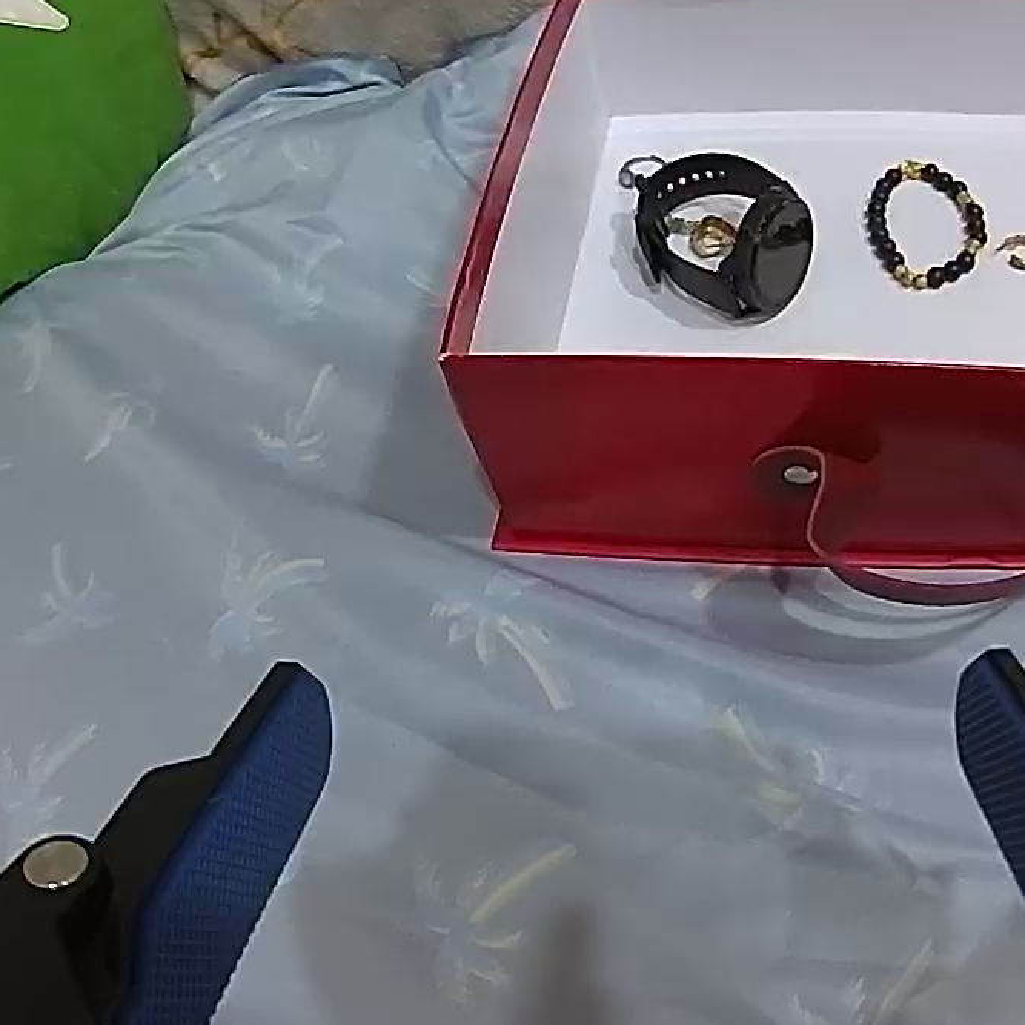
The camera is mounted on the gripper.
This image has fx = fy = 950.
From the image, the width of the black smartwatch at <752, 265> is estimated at 68 millimeters.
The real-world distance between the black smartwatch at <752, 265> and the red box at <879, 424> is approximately 113 millimeters.
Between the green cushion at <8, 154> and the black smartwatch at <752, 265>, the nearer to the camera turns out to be the black smartwatch.
